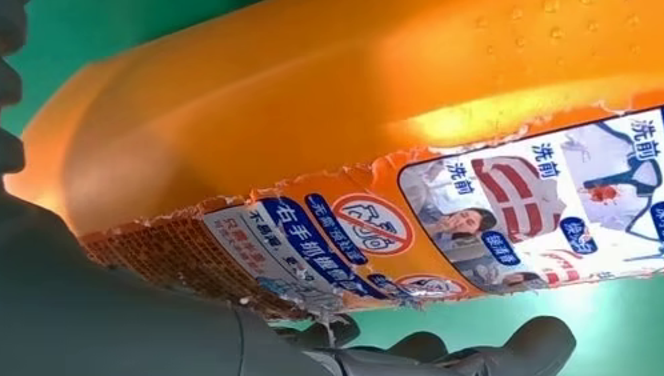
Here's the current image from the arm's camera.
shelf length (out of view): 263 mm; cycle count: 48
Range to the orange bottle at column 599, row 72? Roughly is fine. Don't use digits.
eight centimetres

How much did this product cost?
Can't tell from the photo

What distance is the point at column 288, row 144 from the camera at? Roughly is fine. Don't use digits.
eleven centimetres

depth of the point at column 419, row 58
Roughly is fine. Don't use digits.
nine centimetres

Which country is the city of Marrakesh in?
Morocco

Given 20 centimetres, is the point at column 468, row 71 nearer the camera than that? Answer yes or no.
yes

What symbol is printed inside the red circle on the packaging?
A crossed-out picture, like a prohibition sign

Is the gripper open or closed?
The gripper is partly open, with its dark fingers spread around the orange object.

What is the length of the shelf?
The shelf is 263 mm long.

